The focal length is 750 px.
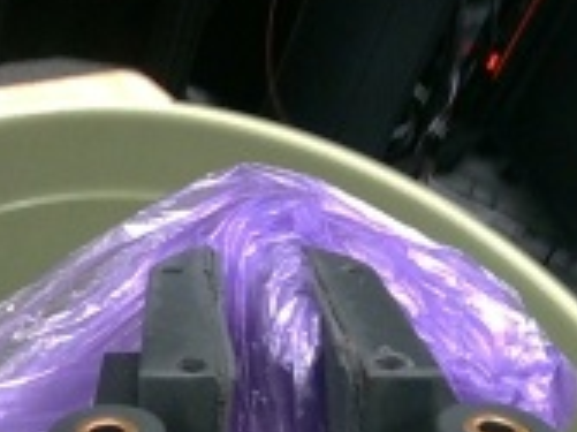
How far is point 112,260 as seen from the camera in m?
0.123

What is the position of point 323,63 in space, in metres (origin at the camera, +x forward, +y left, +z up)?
(1.619, -0.066, 0.318)

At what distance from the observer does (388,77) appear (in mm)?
1599

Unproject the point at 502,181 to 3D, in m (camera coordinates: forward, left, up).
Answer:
(2.104, -0.562, 0.090)

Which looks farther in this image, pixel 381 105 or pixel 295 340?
pixel 381 105

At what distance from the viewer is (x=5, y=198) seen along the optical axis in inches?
8.40

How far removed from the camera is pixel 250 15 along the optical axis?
160.5 cm

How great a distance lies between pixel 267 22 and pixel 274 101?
0.172 meters

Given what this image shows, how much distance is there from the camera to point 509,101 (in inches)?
80.50

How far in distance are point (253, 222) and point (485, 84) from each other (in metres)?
2.004

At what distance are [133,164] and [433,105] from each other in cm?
173.6

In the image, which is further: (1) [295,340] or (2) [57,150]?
(2) [57,150]

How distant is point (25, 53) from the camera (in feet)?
5.040

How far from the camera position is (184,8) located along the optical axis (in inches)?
62.85

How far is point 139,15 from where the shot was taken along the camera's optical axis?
5.355ft

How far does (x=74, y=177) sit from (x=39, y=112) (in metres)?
0.026

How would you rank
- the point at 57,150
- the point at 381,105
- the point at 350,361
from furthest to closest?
1. the point at 381,105
2. the point at 57,150
3. the point at 350,361

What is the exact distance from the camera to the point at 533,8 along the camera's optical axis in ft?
6.448

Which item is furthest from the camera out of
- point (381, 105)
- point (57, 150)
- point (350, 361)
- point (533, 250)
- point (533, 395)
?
point (533, 250)

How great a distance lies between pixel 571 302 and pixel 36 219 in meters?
0.157

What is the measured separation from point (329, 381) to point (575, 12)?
1956 mm

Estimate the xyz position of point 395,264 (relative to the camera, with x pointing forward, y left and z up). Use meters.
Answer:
(0.121, -0.016, -0.008)

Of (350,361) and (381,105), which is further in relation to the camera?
(381,105)
